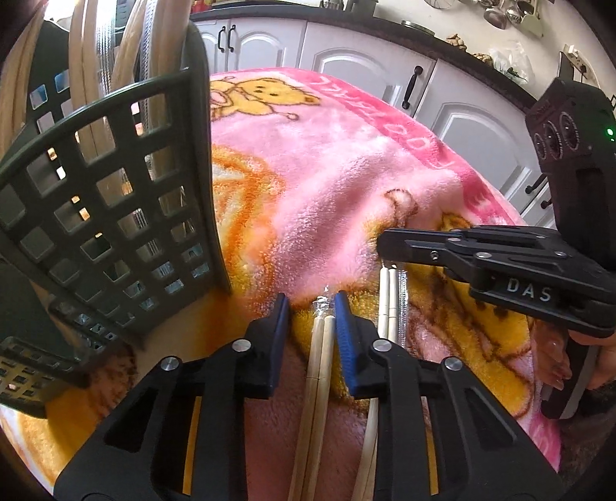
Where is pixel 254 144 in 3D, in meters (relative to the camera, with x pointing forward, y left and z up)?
(0.202, 0.049, 0.093)

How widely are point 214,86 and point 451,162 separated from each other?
371 mm

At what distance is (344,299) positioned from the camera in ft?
0.370

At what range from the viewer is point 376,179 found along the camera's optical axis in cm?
19.6

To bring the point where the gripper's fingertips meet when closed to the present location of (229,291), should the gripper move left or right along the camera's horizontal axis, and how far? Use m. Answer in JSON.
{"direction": "left", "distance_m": 0.040}

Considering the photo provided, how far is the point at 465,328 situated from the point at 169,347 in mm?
180

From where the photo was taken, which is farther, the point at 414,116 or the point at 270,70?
the point at 414,116

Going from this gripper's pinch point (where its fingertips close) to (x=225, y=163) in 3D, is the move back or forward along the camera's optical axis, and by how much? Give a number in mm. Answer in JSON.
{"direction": "forward", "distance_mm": 49}

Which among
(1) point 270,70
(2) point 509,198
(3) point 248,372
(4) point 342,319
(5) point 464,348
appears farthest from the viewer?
(2) point 509,198

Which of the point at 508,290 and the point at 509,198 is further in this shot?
the point at 509,198

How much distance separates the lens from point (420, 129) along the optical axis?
28.7 cm

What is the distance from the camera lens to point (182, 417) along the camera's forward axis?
2.07 inches

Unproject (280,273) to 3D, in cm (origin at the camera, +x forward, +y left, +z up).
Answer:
(13.0, 1.5, -1.5)

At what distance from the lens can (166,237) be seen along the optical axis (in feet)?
0.226

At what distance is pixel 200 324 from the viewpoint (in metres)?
0.106

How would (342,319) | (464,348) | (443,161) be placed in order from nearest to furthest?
(342,319) < (464,348) < (443,161)

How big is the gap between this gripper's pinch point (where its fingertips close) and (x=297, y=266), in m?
0.024

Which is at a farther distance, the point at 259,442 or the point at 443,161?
the point at 443,161

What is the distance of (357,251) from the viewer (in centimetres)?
14.4

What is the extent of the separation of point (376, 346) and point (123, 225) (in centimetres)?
9.0

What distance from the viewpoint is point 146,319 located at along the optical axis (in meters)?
0.088

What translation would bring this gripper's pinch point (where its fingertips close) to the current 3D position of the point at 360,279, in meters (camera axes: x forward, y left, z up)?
(0.003, -0.031, 0.015)

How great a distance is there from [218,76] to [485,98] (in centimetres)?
57.1

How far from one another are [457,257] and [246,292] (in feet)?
0.350

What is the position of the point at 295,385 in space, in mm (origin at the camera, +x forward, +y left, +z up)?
(98, 6, -65)

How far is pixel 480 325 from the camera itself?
132 mm

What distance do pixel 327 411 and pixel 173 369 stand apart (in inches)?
2.83
